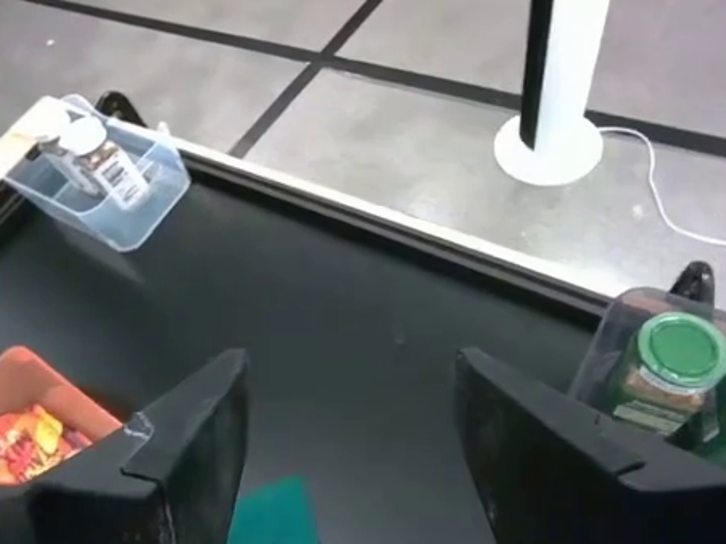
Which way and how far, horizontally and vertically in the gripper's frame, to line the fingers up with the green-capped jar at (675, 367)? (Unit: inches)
right 7.3 inches; down 3.3 inches
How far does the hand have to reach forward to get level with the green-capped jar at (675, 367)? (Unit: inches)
6.0 inches
